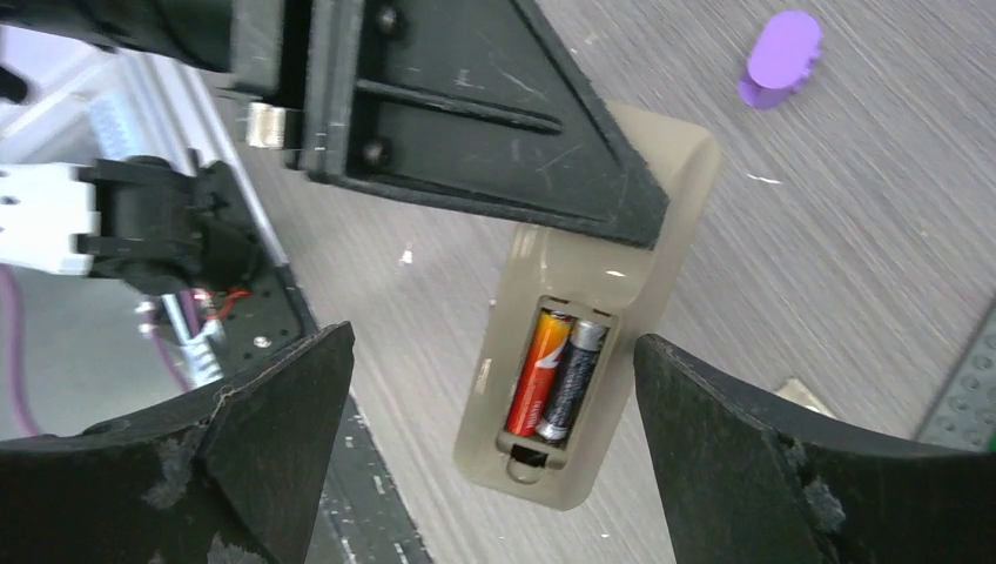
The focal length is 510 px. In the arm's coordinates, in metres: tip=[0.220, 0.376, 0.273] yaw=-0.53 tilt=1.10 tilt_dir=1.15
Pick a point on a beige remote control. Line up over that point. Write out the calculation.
Beige remote control: at (640, 275)
Going straight down, the gripper lands at: (491, 341)
Gap right in the picture ≈ 0.043 m
Gap up in the picture ≈ 0.016 m
Picture right, in the arm's axes = (cos(yaw), sin(yaw)) = (cos(-0.53), sin(-0.53)) = (0.863, -0.506)
Picture up, in the arm's axes = (-sin(yaw), cos(yaw)) = (0.506, 0.863)
Move = gap right × picture right + gap up × picture up = 0.043 × (0.863, -0.506) + 0.016 × (0.506, 0.863) = (0.045, -0.008) m
New position = tip + move = (0.220, 0.376) + (0.045, -0.008) = (0.265, 0.368) m
Length of the move = √(0.045² + (-0.008)²) = 0.046 m
Lined up already (within 0.02 m)? 0.046 ≥ 0.02, so no
